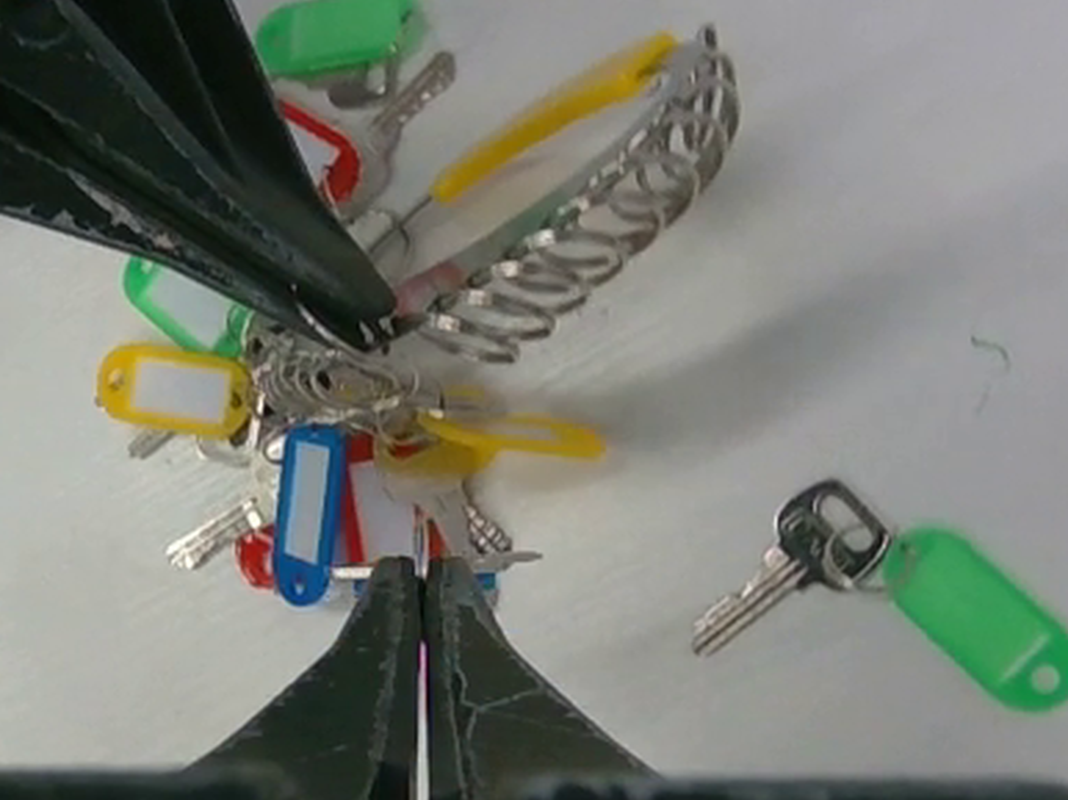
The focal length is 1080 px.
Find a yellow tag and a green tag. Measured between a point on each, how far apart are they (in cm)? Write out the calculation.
Yellow tag: at (172, 388), depth: about 29.4 cm
Green tag: at (1002, 638), depth: about 24.0 cm
Gap across the image: about 20.7 cm
Depth gap = 29.4 - 24.0 = 5.4 cm
Total distance = sqrt(gap across the image^2 + depth gap^2) = sqrt(20.7^2 + 5.4^2) = 21.4 cm
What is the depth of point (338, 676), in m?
0.099
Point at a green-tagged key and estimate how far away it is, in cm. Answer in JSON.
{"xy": [183, 311], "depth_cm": 30.1}
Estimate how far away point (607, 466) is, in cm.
26.8
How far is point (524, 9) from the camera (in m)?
0.289
